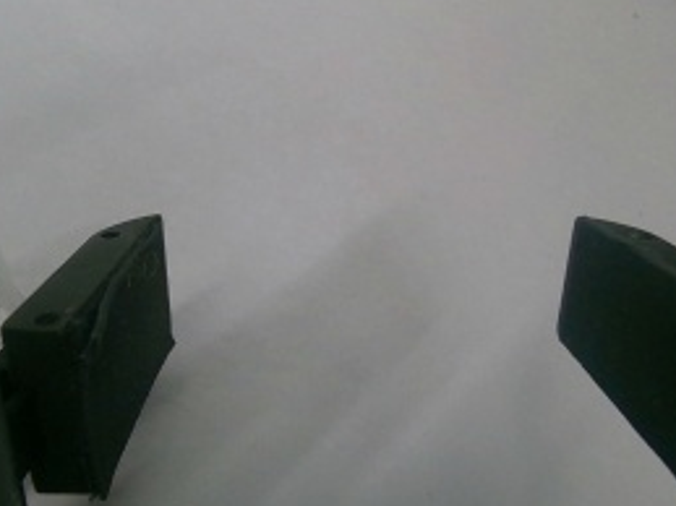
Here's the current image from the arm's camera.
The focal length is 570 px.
Between the spot at pixel (324, 494) and the spot at pixel (262, 87), the object deeper in the scene is the spot at pixel (262, 87).
Seen from the camera, the spot at pixel (304, 431) lies at a depth of 119 millimeters.
The Euclidean distance from the spot at pixel (512, 246) to the spot at pixel (262, 87) measures 82 millimeters.
The range from the camera to the spot at pixel (304, 413) is 121 millimeters.
The depth of the spot at pixel (510, 410) is 136 millimeters.
The real-world distance between the spot at pixel (304, 413) and the spot at pixel (324, 494) is approximately 16 millimeters.
A straight line from the spot at pixel (510, 410) to the spot at pixel (262, 160) would be 86 millimeters long.
The camera sees the spot at pixel (512, 246) at a depth of 158 millimeters.
